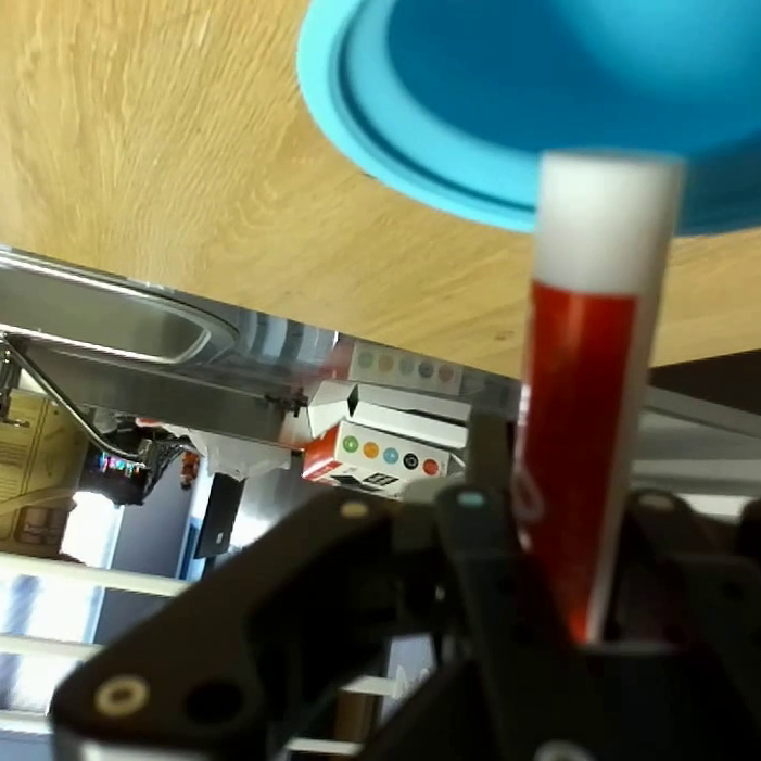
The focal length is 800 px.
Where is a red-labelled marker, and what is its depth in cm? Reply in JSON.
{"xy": [588, 403], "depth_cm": 11.8}
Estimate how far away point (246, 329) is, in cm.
71.2
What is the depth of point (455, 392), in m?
0.998
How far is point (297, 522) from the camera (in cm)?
11.8
